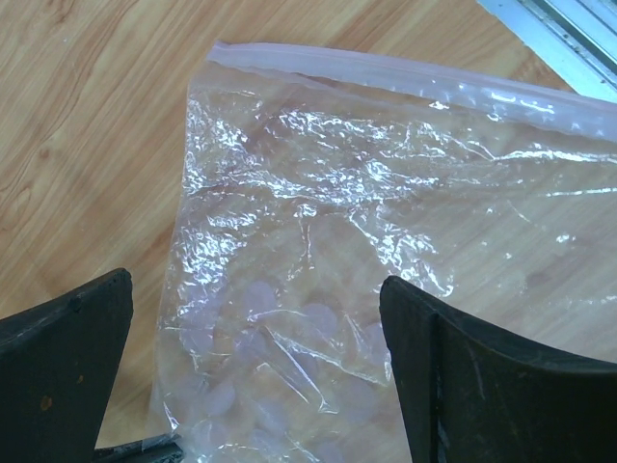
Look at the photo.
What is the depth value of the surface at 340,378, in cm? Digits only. 27.2
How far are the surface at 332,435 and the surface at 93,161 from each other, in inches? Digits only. 9.9
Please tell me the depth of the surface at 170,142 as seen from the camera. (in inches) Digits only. 10.6
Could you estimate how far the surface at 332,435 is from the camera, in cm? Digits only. 27.9
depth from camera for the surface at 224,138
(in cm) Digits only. 26.3
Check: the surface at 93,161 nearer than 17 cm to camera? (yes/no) no
